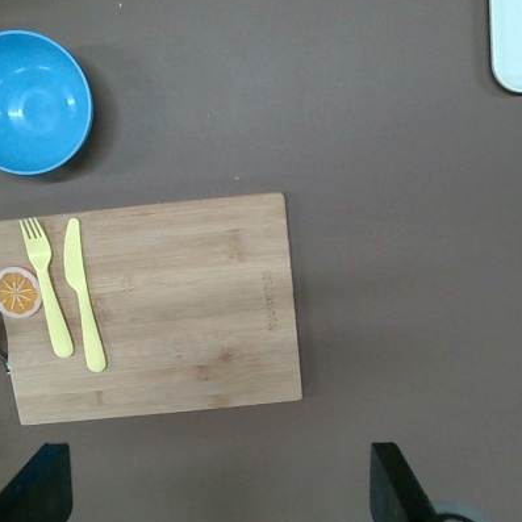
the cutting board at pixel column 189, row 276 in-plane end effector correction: 60mm to the left, then 11mm up
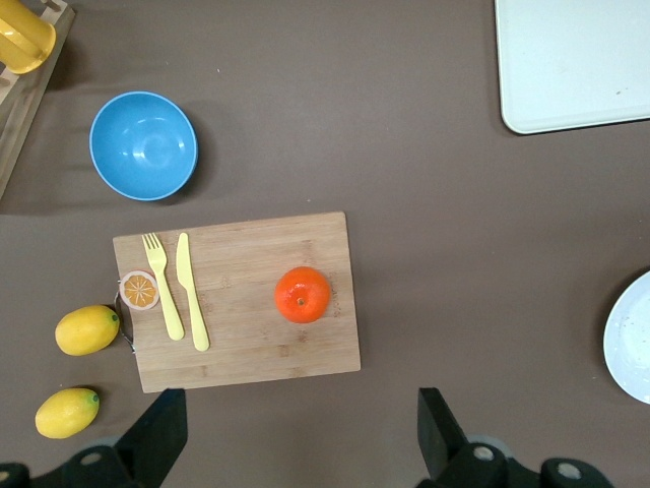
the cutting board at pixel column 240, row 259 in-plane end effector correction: 115mm to the left, then 12mm up
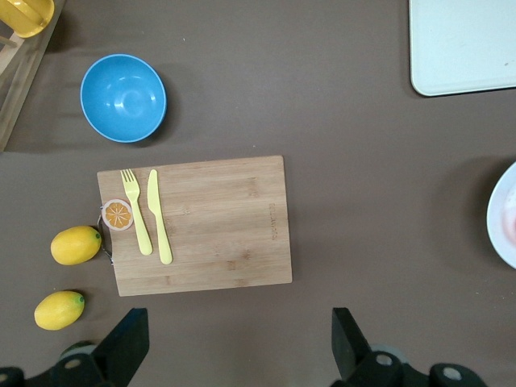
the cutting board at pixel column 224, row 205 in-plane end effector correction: 55mm to the left, then 11mm up
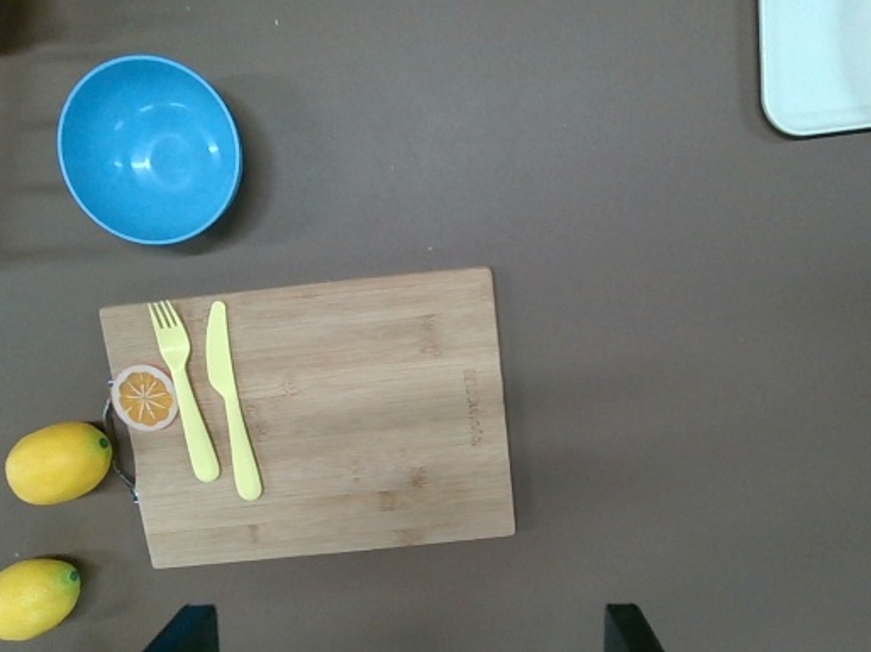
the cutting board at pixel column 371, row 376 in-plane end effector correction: 60mm to the left, then 23mm up
